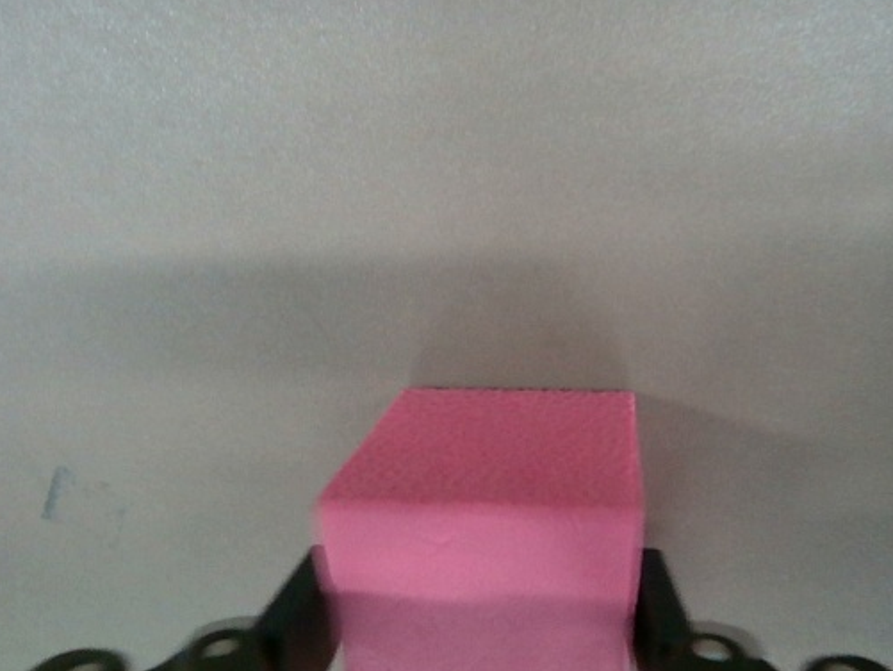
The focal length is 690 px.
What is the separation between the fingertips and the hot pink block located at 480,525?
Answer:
53 millimetres.
